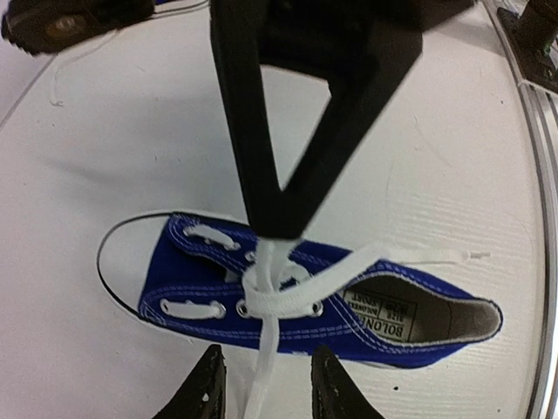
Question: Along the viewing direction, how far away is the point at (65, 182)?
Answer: It's about 26.0cm away.

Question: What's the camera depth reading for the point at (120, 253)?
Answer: It's roughly 17.7cm from the lens.

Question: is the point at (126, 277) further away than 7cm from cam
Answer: Yes.

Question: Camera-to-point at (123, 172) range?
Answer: It's roughly 25.6cm from the lens.

